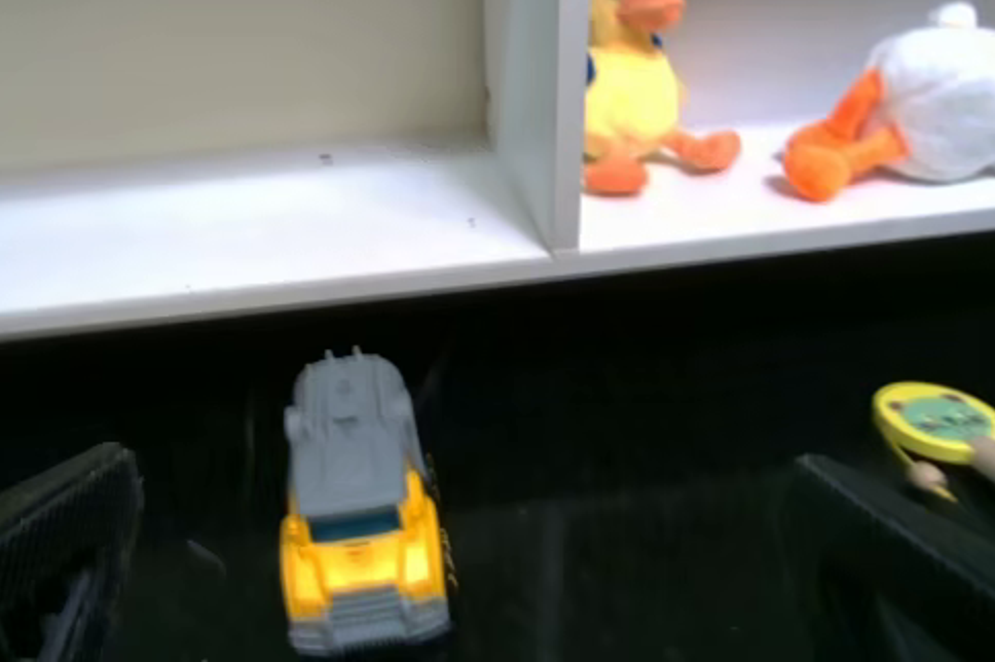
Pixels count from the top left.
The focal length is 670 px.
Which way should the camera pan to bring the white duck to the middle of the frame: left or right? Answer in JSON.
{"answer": "right"}
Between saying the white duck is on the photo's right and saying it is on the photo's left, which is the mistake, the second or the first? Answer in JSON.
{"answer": "the second"}
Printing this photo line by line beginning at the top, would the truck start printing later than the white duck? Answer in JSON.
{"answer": "yes"}
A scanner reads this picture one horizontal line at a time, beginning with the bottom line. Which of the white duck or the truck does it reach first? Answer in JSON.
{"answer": "the truck"}
